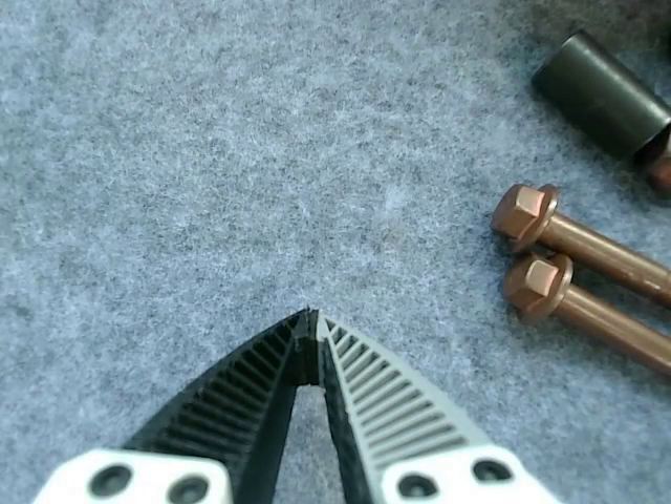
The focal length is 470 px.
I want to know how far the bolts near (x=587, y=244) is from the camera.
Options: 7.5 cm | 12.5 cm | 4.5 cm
12.5 cm
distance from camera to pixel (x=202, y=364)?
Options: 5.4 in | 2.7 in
5.4 in
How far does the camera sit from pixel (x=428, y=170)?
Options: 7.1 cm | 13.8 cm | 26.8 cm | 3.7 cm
13.8 cm
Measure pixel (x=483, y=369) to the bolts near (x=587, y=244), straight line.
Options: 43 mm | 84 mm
43 mm
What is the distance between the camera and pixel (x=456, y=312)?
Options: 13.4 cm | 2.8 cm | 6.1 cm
13.4 cm
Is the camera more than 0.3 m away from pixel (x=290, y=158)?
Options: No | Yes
No
